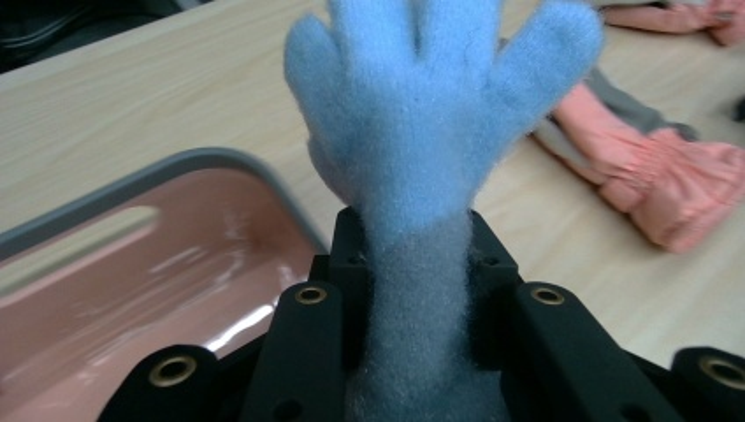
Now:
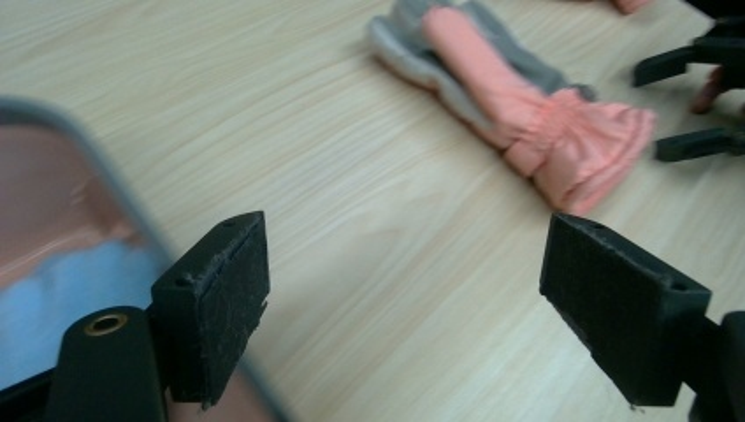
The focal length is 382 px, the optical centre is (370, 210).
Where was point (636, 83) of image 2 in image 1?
[739, 118]
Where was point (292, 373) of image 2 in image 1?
hidden
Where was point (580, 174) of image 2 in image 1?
[683, 213]
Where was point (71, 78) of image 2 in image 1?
[221, 119]
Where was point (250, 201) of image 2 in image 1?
hidden
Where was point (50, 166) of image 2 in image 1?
[234, 197]
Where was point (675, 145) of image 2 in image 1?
out of view
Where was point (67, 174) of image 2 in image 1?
[243, 204]
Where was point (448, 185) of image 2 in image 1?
[544, 218]
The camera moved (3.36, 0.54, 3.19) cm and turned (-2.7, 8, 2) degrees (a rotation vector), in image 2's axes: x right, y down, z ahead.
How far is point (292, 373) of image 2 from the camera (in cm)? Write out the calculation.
Match in image 1: hidden, so can't triangulate
Estimated depth ≈ 19.0 cm
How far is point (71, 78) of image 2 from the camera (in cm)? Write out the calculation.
Match in image 1: (221, 119)
Lens distortion: small
With the camera's turn undone = (221, 119) rotated by (2.7, -8, -2) degrees = (149, 99)
Disparity in x = 149 − 71 = 78 px
Pixels from centre = 149 − 370 = -221 px
Depth = (focal length × move right − pixels from centre × move ahead) / disparity = (382 × 3.36 − (-221) × 3.19) / 78 = (1283.52 − (-704.99)) / 78 = 1988.51 / 78 = 25.5 cm
